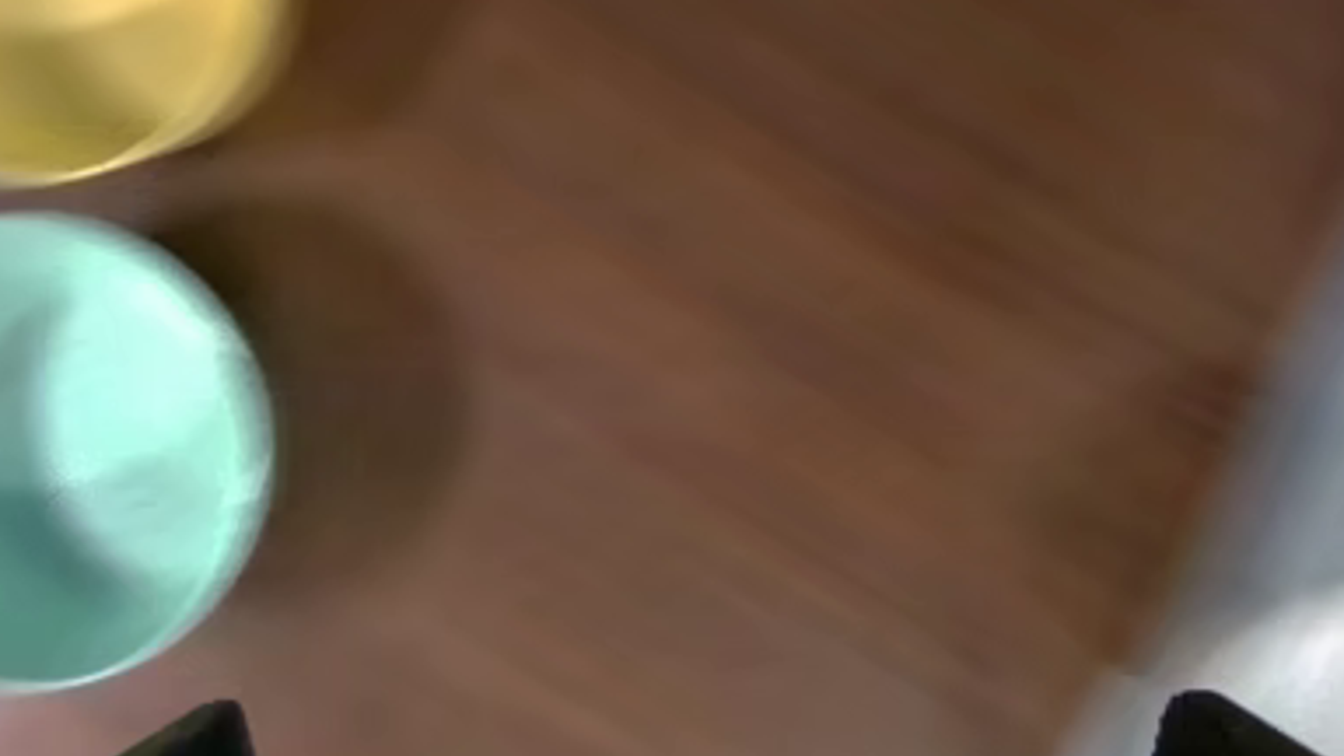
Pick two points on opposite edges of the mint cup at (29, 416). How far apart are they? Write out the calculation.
Actual size ≈ 12.0 cm
Edges: (29, 215), (29, 687)
Apparent size = 687 - 215 = 472 px
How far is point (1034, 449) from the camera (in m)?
0.333
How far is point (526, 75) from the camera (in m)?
0.328
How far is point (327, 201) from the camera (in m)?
0.328
